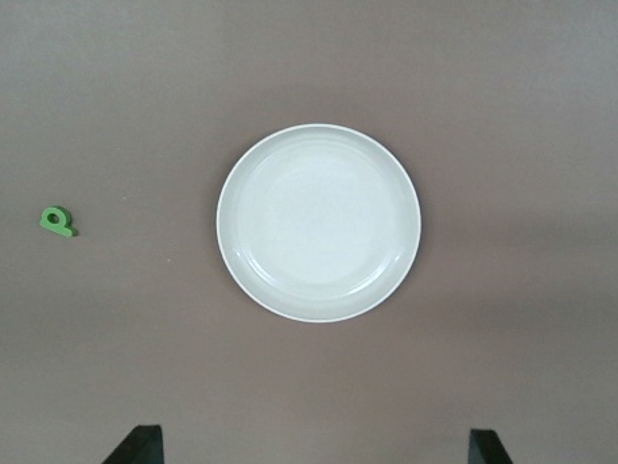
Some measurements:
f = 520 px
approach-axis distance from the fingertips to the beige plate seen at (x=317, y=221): 0.369 metres
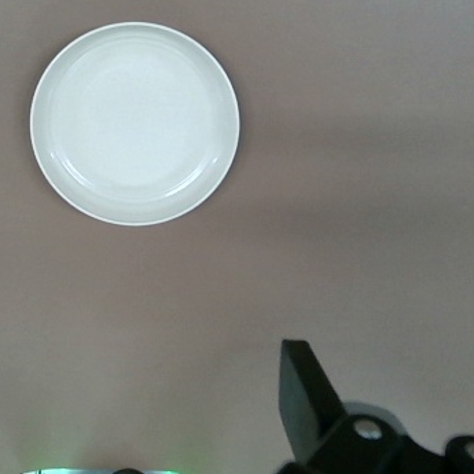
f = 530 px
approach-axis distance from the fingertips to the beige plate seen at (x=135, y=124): 0.367 metres
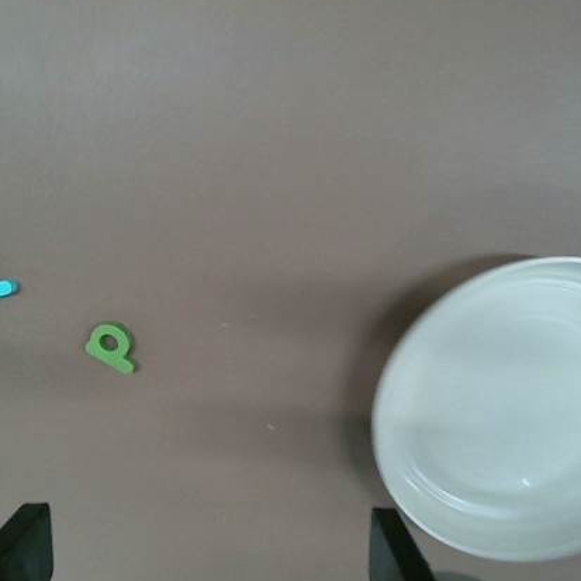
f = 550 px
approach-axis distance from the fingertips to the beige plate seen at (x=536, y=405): 0.178 metres
